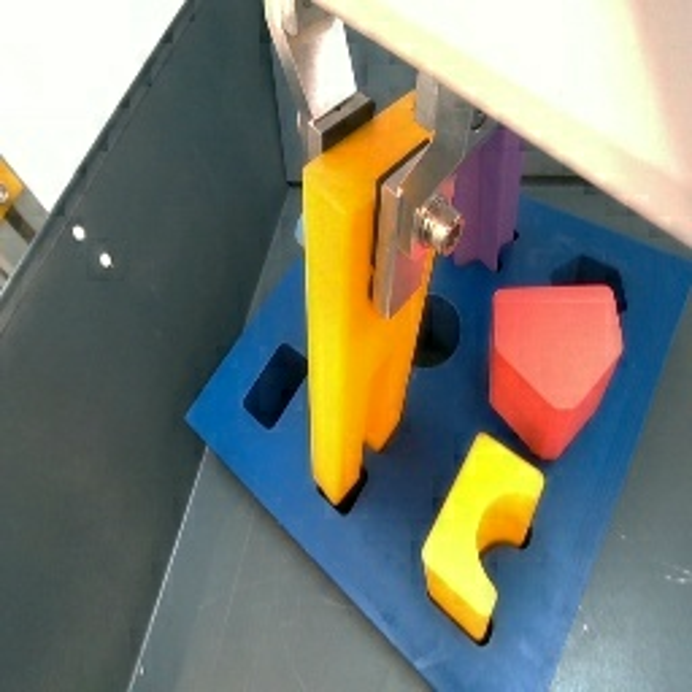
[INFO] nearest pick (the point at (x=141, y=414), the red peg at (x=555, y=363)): the red peg at (x=555, y=363)
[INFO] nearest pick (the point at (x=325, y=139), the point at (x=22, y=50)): the point at (x=325, y=139)
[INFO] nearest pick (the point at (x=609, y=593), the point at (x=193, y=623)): the point at (x=609, y=593)
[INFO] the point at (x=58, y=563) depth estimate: 0.24 m
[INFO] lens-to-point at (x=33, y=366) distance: 0.23 m
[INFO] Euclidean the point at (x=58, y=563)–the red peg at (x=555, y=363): 0.27 m
